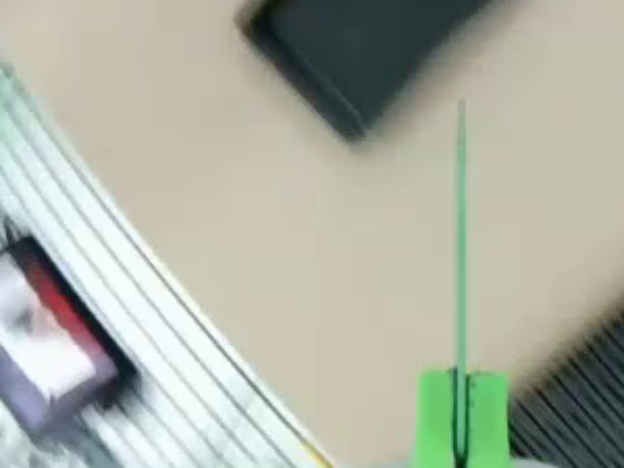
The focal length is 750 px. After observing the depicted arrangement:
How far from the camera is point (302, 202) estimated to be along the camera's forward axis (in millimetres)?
568

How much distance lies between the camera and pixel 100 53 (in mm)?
636

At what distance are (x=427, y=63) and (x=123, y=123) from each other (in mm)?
273

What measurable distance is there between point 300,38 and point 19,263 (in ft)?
1.515

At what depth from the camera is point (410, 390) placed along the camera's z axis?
21.42 inches

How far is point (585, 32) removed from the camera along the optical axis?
47.9cm

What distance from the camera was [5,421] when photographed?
2.923ft

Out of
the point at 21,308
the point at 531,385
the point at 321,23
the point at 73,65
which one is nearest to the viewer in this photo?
the point at 531,385

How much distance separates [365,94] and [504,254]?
0.155 meters

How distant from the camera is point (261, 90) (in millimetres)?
577

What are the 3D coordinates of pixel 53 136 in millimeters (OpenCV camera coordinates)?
(-306, -111, 835)

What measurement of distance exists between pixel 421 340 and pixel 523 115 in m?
0.179

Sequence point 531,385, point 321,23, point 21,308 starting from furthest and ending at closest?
1. point 21,308
2. point 321,23
3. point 531,385

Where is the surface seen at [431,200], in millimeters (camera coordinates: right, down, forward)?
(85, -24, 529)

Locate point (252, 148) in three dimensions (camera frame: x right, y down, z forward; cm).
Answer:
(-4.7, -6.6, 58.2)

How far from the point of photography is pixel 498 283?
51.4cm

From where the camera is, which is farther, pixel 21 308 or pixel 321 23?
pixel 21 308

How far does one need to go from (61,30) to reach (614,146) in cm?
49.4

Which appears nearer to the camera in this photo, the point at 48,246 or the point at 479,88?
the point at 479,88

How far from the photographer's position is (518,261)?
0.507 meters

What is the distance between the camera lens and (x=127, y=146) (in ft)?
2.063

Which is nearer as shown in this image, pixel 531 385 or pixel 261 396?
pixel 531 385

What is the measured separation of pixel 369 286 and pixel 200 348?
11.09 inches
